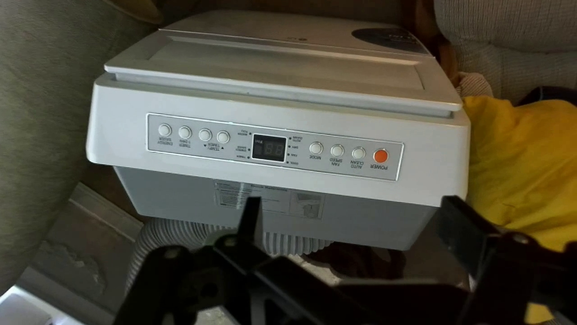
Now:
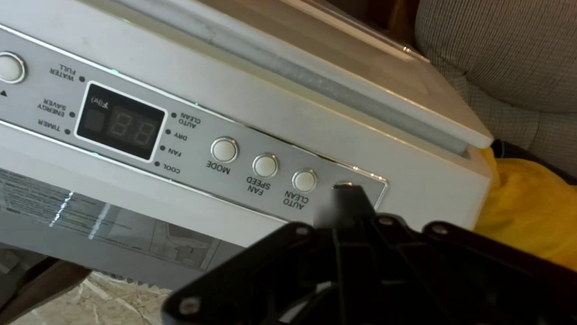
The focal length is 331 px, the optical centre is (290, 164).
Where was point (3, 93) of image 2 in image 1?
[222, 148]
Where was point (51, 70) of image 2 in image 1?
[238, 133]
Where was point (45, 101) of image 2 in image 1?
[238, 146]
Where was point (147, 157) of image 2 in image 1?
[282, 160]
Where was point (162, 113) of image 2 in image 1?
[285, 138]
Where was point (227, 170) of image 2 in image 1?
[319, 157]
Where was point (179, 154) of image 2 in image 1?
[296, 155]
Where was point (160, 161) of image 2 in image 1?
[288, 161]
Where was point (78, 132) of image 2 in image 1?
[252, 156]
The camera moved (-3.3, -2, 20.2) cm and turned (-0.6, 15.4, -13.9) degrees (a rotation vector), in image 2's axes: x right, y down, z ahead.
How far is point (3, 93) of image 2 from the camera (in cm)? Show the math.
Same point in image 1: (222, 148)
Lens distortion: small
With the camera's turn undone = (222, 148) rotated by (0.6, -15.4, 13.9) degrees = (129, 114)
Shift in x = 129 - 3 = 126 px
Pixels from centre = 129 - 290 = -161 px
Depth = (focal length * move right - pixels from centre * move ahead) / shift = (331 * (-3.3) - (-161) * 20.2) / 126 = (-1092.3 - (-3252.2)) / 126 = 2159.9 / 126 = 17.1 cm
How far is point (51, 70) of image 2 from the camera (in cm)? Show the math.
Same point in image 1: (238, 133)
Lens distortion: small
With the camera's turn undone = (238, 133) rotated by (0.6, -15.4, 13.9) degrees = (152, 103)
Shift in x = 152 - 51 = 101 px
Pixels from centre = 152 - 290 = -138 px
Depth = (focal length * move right - pixels from centre * move ahead) / shift = (331 * (-3.3) - (-138) * 20.2) / 101 = (-1092.3 - (-2787.6)) / 101 = 1695.3 / 101 = 16.8 cm
